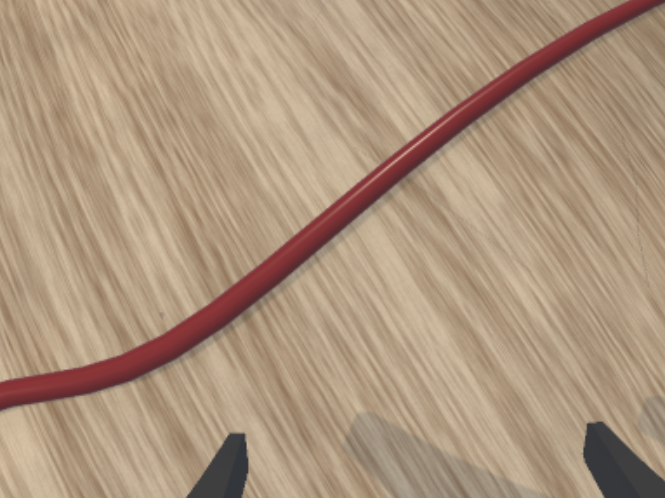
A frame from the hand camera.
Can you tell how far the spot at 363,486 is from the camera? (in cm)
14 cm.

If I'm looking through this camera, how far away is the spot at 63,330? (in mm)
147 mm.

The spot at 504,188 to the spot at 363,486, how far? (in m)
0.08 m.

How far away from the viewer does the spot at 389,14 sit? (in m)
0.19 m.

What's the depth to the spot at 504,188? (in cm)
17 cm.

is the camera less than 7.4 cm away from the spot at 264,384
No.

